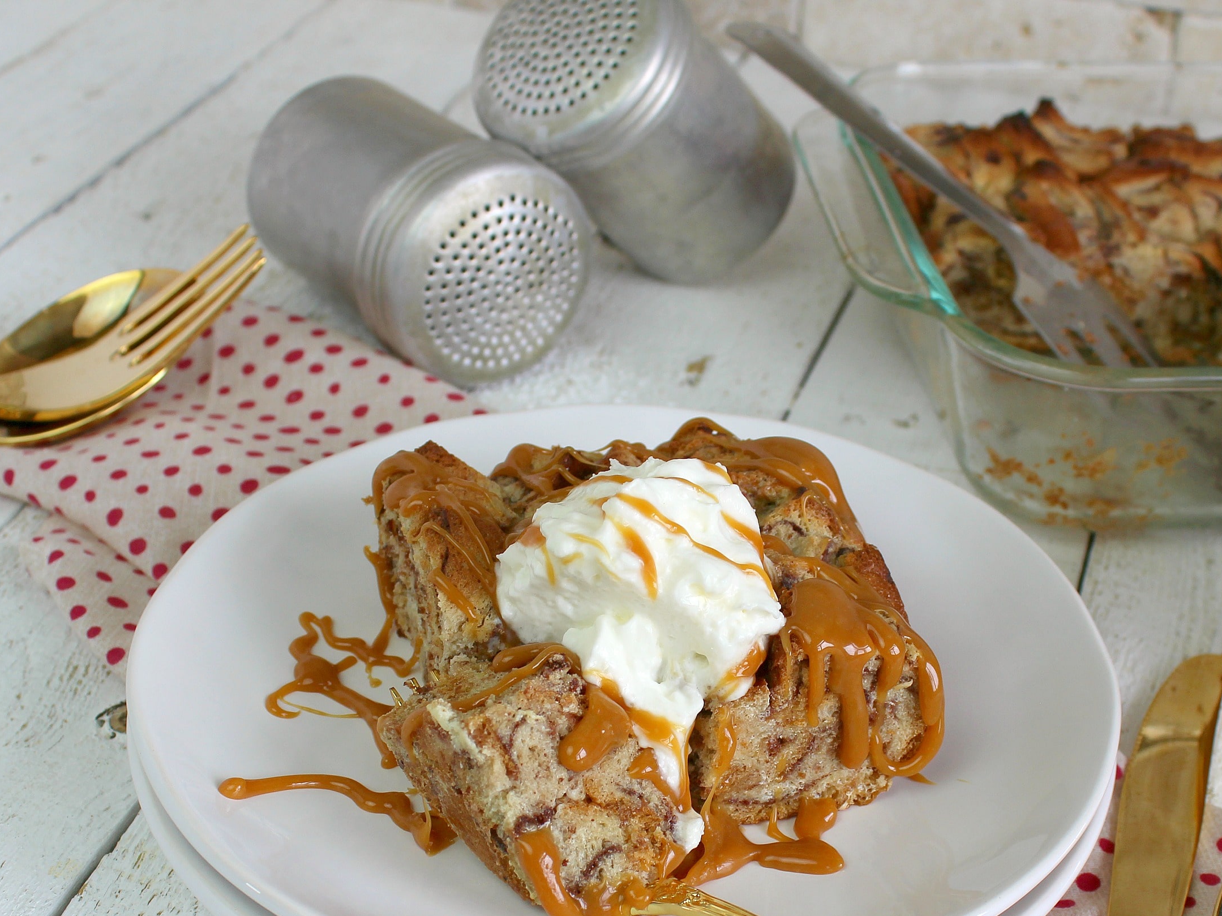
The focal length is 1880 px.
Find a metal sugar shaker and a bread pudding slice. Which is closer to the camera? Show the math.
Metal sugar shaker: pixel (422, 227), depth ~ 51.9 cm
Bread pudding slice: pixel (792, 697), depth ~ 36.9 cm
Compare the depths: 36.9 < 51.9
Closer to the camera: bread pudding slice
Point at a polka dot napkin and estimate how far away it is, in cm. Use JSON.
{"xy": [172, 447], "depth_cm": 47.8}
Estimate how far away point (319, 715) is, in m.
0.39
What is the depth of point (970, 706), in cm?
40.1
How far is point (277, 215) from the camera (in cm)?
54.8
